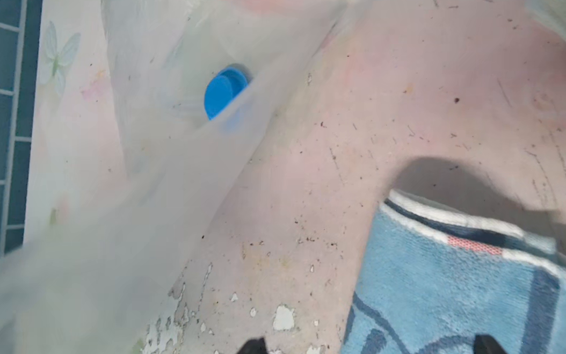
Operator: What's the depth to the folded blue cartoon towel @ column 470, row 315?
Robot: About 17.8 centimetres.
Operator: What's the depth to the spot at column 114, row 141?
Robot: About 48.1 centimetres.
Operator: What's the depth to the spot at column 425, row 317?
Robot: About 18.9 centimetres.
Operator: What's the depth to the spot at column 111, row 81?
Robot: About 49.1 centimetres.
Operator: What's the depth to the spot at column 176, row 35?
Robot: About 40.8 centimetres.
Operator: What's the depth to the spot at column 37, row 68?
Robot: About 64.8 centimetres.
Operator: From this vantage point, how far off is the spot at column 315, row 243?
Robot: 27.8 centimetres, roughly.
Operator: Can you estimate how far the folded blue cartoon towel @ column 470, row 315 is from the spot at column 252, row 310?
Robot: Close to 18.8 centimetres.
